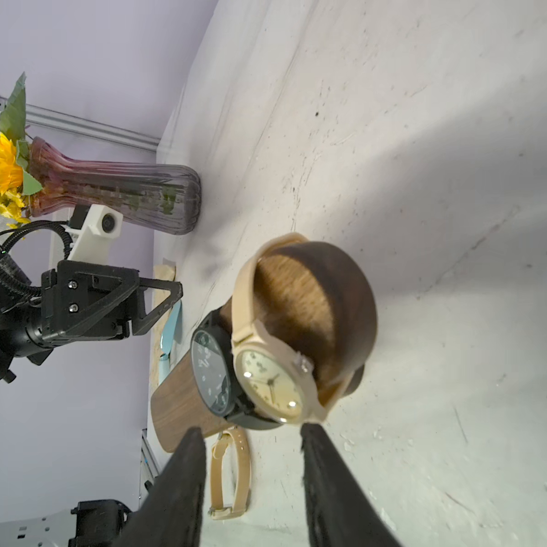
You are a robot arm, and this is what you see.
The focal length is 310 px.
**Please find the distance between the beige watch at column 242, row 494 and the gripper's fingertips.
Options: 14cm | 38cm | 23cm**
23cm

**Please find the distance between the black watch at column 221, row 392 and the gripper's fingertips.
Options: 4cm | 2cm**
4cm

